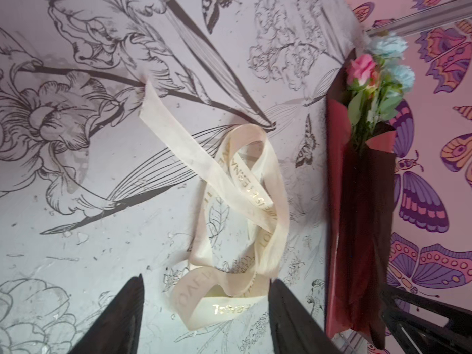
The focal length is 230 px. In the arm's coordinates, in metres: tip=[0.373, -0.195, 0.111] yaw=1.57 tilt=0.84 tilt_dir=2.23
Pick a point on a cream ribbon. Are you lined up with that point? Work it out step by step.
Cream ribbon: at (203, 307)
Going straight down, the gripper lands at: (203, 293)
Gap right in the image ≈ 0.069 m
Gap up in the image ≈ -0.066 m
Image right, in the arm's axes = (cos(yaw), sin(yaw)) = (cos(1.57), sin(1.57)) = (0.001, 1.000)
Image up, in the arm's axes = (-sin(yaw), cos(yaw)) = (-1.000, 0.001)
Move = gap right × image right + gap up × image up = 0.069 × (0.001, 1.000) + (-0.066) × (-1.000, 0.001) = (0.066, 0.069) m
Target = tip + move = (0.373, -0.195) + (0.066, 0.069) = (0.439, -0.126) m
Length of the move = √(0.066² + 0.069²) = 0.095 m
Lined up (within 0.02 m)? 0.095 ≥ 0.02, so no
